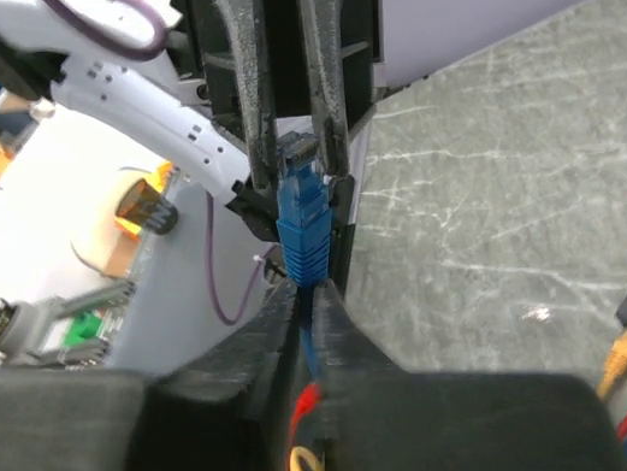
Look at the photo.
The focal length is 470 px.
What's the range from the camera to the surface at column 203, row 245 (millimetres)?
~816 millimetres

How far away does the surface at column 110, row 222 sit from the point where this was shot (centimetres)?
~141.4 centimetres

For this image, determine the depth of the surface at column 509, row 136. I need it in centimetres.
~49.3 centimetres

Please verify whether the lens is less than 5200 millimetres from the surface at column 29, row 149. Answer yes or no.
yes

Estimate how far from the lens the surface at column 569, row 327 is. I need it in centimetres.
~35.3 centimetres

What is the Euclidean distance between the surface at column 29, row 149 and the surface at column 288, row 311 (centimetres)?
~236.2 centimetres

